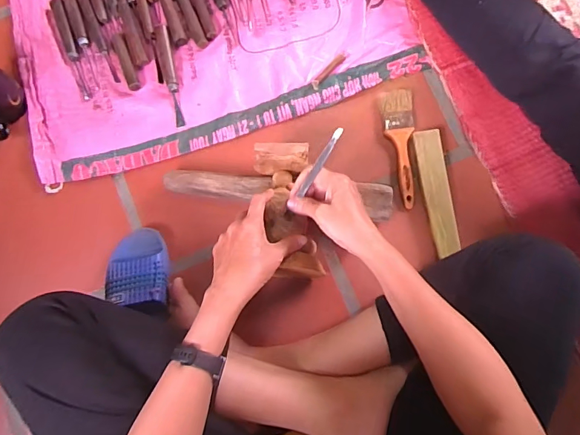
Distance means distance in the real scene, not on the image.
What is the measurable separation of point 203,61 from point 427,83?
13.91 inches

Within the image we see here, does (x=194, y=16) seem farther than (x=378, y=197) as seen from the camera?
Yes

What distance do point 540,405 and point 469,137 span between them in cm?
37.3

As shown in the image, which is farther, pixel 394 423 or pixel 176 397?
pixel 394 423

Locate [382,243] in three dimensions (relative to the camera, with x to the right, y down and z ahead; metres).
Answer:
(0.104, 0.030, 0.472)

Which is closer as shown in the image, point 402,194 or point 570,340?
point 570,340

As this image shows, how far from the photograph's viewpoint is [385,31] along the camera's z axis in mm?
653

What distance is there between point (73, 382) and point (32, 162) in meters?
0.360

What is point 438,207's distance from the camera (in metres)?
0.601

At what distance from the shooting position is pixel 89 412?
1.491 feet

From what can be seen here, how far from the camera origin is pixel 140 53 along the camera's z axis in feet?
2.179

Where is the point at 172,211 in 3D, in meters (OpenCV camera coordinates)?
(-0.184, -0.009, 0.655)

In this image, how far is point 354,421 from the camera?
0.493 metres

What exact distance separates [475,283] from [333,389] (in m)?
0.213

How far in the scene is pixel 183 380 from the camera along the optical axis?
1.393 ft

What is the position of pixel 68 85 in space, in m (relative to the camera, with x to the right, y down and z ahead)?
(-0.351, -0.210, 0.661)

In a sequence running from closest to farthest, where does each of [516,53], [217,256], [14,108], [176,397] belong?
[176,397]
[217,256]
[516,53]
[14,108]

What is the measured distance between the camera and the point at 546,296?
0.458m

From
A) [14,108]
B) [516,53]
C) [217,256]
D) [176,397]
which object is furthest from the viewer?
[14,108]

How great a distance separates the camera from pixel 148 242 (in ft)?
1.975

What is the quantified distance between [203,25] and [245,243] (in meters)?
0.396

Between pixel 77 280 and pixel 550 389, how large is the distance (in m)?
0.659

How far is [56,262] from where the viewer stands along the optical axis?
2.148 ft
